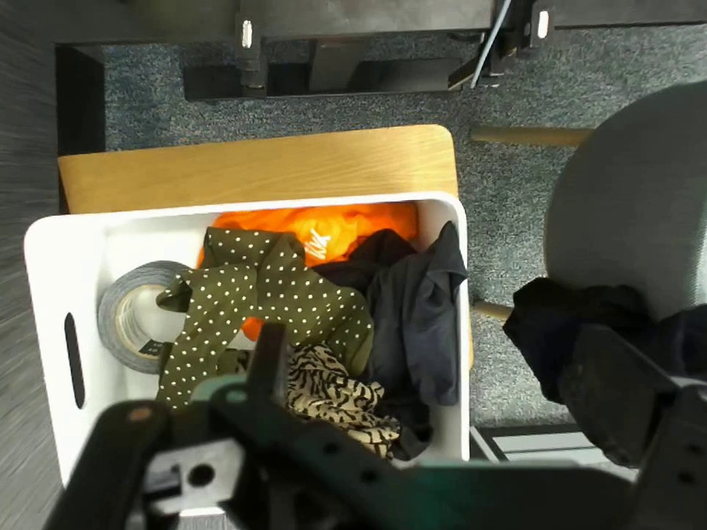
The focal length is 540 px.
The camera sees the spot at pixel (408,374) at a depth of 58.5 centimeters.
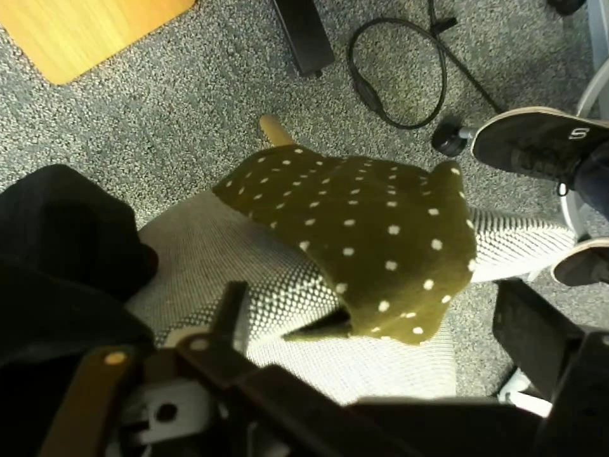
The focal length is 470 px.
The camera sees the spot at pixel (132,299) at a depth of 22.1 centimeters.
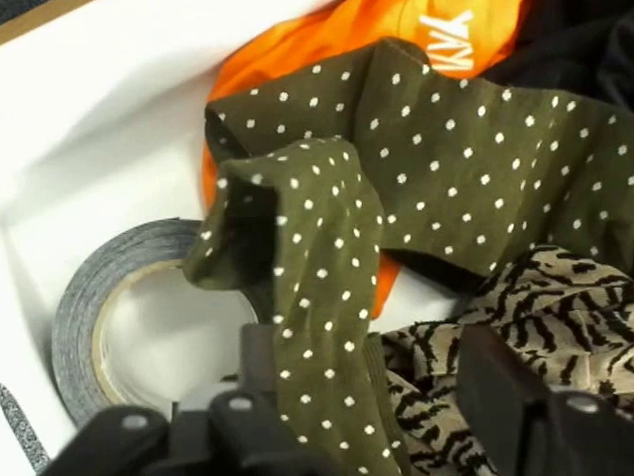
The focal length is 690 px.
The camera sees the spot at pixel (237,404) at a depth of 12.1 centimeters.
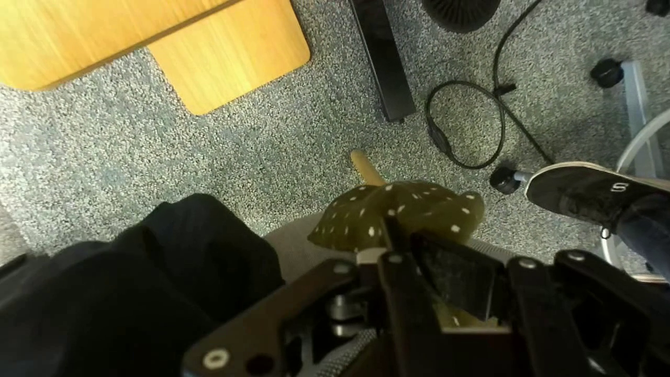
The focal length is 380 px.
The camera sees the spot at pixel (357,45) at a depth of 92.3 centimeters.
